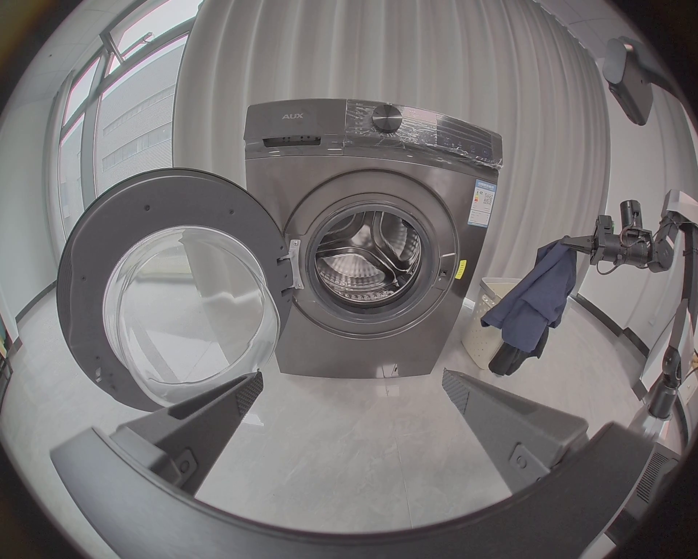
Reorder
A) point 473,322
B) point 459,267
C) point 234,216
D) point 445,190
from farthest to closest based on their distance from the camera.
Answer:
point 473,322, point 459,267, point 445,190, point 234,216

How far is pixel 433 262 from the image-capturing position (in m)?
0.46

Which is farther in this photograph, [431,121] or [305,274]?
[305,274]

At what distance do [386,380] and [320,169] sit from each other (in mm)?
734

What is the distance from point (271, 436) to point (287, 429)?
56 mm

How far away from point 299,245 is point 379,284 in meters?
0.46

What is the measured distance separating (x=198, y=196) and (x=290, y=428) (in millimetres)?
659

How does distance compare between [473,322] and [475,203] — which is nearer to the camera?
[475,203]

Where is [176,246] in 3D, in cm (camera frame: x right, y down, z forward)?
(-24.9, -4.7, 21.3)

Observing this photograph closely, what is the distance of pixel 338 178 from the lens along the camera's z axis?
36.8 cm

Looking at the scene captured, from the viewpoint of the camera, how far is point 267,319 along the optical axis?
0.31m

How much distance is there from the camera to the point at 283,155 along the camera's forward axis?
334 mm

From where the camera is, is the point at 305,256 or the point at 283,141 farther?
the point at 305,256

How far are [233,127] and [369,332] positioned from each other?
42.51 inches

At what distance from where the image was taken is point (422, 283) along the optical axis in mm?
486

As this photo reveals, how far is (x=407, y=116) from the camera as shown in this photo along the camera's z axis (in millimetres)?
299

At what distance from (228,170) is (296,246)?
0.72 metres

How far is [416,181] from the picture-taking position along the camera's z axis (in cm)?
36.6

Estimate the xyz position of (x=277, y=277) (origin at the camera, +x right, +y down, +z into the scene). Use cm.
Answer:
(-15.2, -0.4, 39.0)

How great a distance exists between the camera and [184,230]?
8.50 inches

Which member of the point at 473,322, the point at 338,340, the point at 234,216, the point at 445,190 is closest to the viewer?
the point at 234,216

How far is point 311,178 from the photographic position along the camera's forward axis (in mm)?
360

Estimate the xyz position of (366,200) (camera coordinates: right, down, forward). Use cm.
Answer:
(3.9, -17.1, 39.0)
